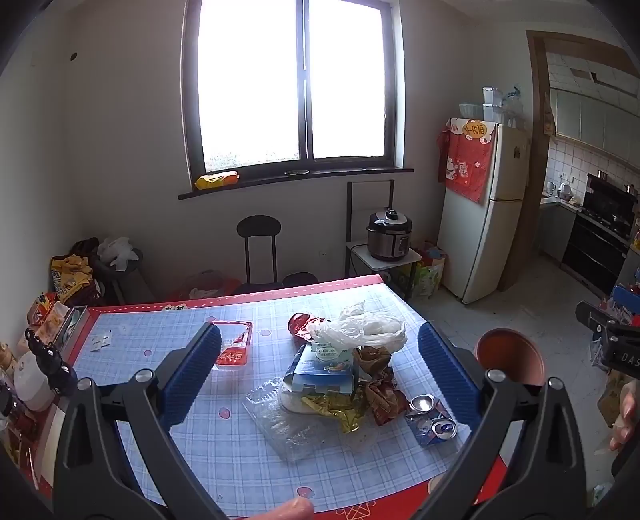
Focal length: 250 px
Question: To get the white fridge at (476,232) over to the white plastic bag at (356,327), would it have to go right or left in the image?
Answer: left

Question: Tell me if the rice cooker is up or down from the white plastic bag at (356,327) in this photo.
Answer: up

Question: Direction in the image for moving the white fridge at (476,232) to the white plastic bag at (356,327)? Answer up or down.
Answer: down

Question: Toward the rice cooker: does the white plastic bag at (356,327) go closer to the camera or farther from the camera?
Answer: farther

Question: The white fridge at (476,232) is fixed. To meet it, should the white plastic bag at (356,327) go farther from the camera or closer to the camera? Reply with one of those two words.
Answer: farther

